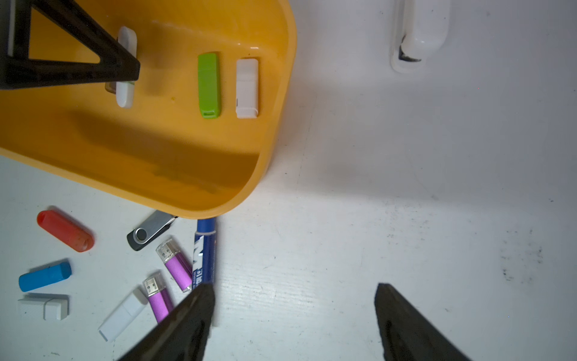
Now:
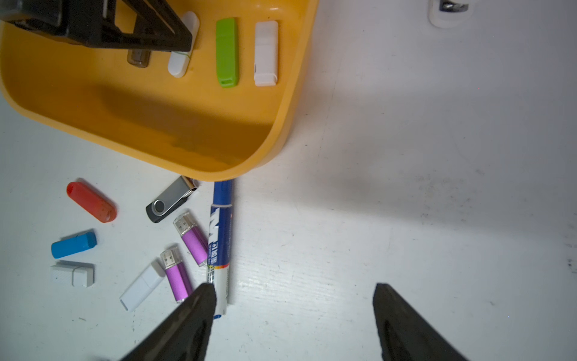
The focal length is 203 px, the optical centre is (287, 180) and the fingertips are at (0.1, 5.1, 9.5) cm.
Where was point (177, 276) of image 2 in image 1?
[160, 302]
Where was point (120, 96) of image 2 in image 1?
[98, 123]
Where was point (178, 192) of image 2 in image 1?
[161, 220]
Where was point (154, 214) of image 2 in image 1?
[135, 242]
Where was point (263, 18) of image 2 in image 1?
[244, 55]
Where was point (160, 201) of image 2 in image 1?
[143, 229]
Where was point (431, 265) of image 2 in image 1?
[397, 279]
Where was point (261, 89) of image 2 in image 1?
[243, 121]
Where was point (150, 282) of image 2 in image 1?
[132, 310]
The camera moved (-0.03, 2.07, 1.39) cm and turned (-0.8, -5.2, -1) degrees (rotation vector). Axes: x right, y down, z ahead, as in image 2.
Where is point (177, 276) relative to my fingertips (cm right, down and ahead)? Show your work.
In image 1: (160, 302)
Lens distortion: small, but non-square pixels can throw off triangulation
Depth by eye ≈ 19.5 cm
Right of the camera ≈ -10.7 cm
Down from the camera ≈ 8.6 cm
Offset = (right, down, depth) − fingertips = (-10.7, 8.6, 19.5) − (0.1, 5.1, 9.5) = (-10.8, 3.5, 10.0) cm
Would closing now pinch that exact spot? no
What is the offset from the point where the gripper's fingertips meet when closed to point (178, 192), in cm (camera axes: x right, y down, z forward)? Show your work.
In image 1: (161, 220)
Lens distortion: small, but non-square pixels can throw off triangulation
Depth by eye ≈ 19.2 cm
Right of the camera = (x − centre x) × depth / focal length = (178 − 287) × 19.2 / 203 = -10.3 cm
Down from the camera = (y − centre y) × depth / focal length = (192 − 180) × 19.2 / 203 = 1.1 cm
Offset = (right, down, depth) − fingertips = (-10.3, 1.1, 19.2) − (0.1, 5.1, 9.5) = (-10.4, -4.0, 9.7) cm
Would closing now pinch that exact spot? no
